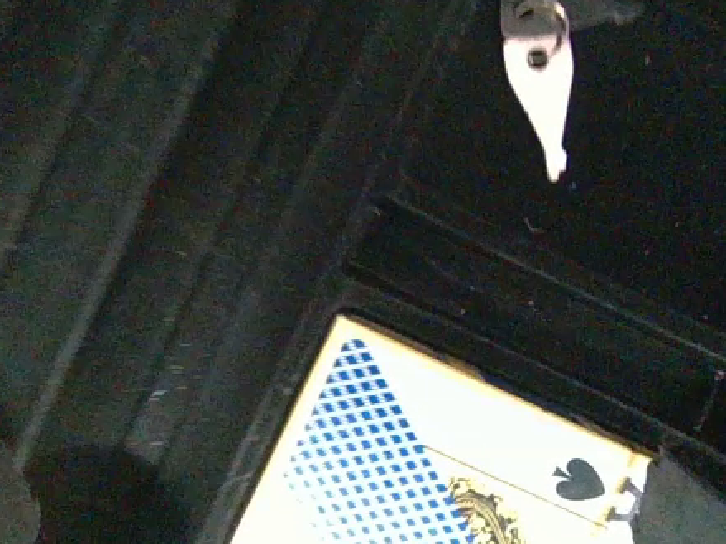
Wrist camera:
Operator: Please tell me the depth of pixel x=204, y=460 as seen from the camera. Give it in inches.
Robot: It's 6.0 in away.
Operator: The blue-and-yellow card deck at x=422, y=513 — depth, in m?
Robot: Close to 0.141 m.
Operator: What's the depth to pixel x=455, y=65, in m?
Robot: Maybe 0.155 m.
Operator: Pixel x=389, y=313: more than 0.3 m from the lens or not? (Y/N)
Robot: N
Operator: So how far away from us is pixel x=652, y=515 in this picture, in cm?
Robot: About 9.3 cm.
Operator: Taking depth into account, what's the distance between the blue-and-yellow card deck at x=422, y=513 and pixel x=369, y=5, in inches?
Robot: Looks like 4.5 in.
